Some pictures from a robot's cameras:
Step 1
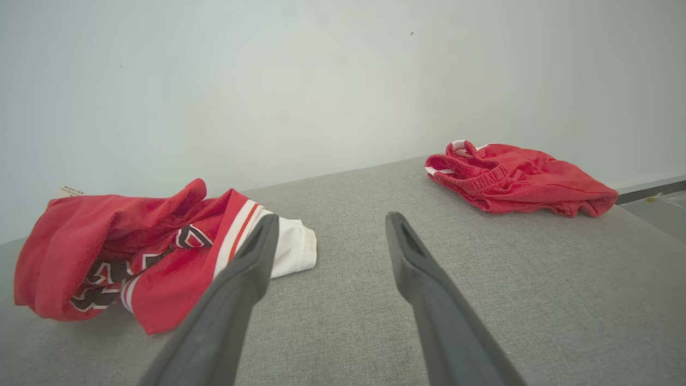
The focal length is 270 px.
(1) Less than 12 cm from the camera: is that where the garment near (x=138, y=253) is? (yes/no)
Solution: no
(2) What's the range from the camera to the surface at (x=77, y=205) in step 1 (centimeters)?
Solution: 23.2
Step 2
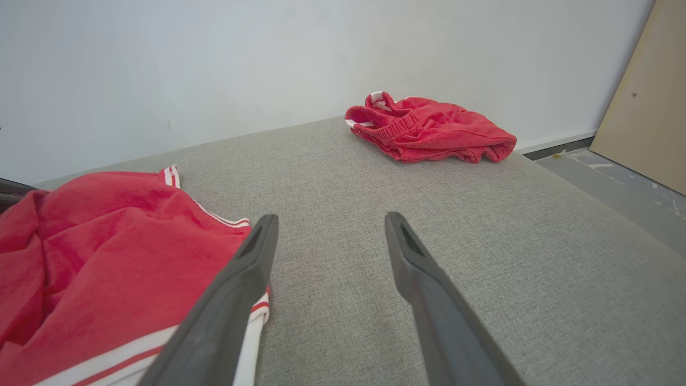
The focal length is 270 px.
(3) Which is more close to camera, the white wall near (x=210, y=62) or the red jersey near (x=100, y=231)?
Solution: red jersey
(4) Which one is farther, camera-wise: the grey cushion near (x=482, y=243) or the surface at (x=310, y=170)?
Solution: surface at (x=310, y=170)
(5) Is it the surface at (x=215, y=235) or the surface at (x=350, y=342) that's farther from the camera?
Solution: surface at (x=215, y=235)
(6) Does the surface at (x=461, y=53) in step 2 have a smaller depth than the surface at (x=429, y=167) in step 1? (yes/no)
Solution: no
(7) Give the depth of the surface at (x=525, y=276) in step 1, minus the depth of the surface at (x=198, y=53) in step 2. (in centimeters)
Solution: -28.4
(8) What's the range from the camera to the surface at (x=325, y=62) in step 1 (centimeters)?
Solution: 55.2
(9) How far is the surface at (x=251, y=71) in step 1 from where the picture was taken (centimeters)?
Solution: 54.6
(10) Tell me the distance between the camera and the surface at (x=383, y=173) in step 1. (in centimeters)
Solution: 44.6
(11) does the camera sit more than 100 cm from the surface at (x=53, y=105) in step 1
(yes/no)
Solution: no
